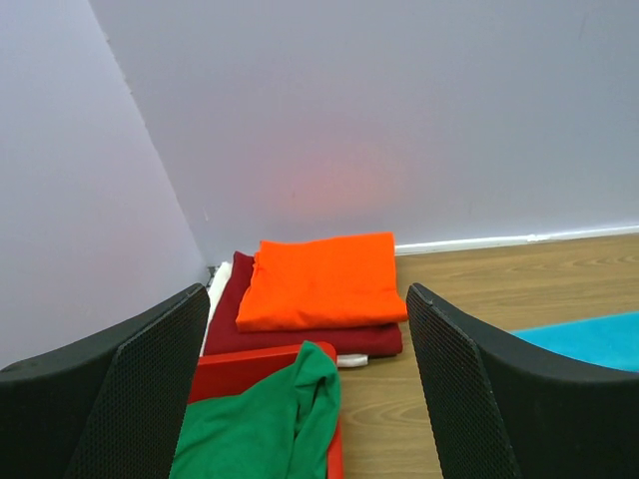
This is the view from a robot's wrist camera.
In gripper-forward terms, how far away is the fabric at column 272, row 431 from the tips? In inches, please.
1.3
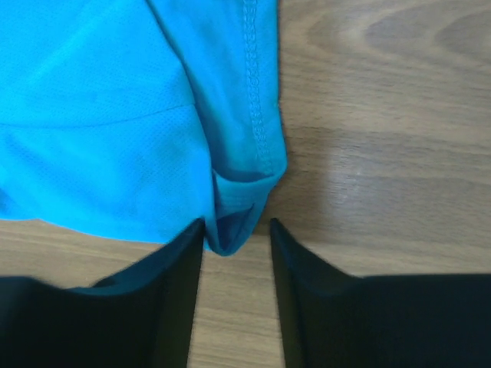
In gripper-forward terms, how far away is the fabric at column 140, row 126 from the tips? In inches, please.
0.9
